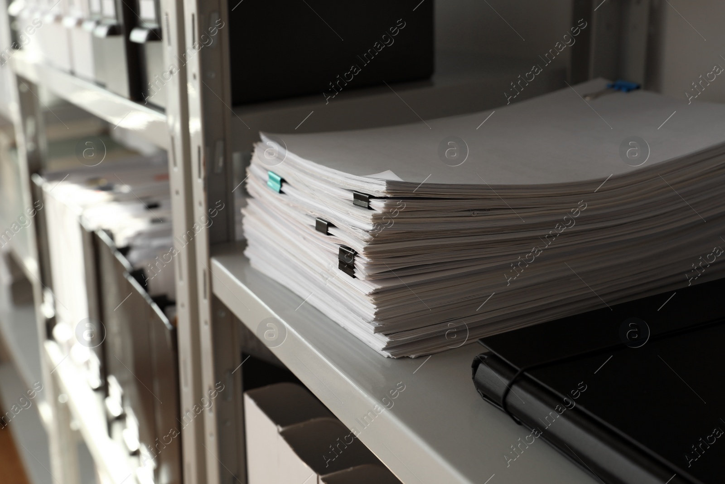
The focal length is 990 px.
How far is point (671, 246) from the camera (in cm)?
123.0
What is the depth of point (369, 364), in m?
1.15
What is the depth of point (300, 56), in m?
1.45
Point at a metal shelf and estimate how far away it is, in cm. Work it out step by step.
Pixel: (96, 99)
Edge pixels: (11, 60), (169, 135)
Size in the image = √((169 − 11)² + (135 − 60)²) = 175 px
Physical size ≈ 30.0 cm
Distance = focal length × physical size / size in the image = 990 × 30.0 / 175 = 169.7 cm
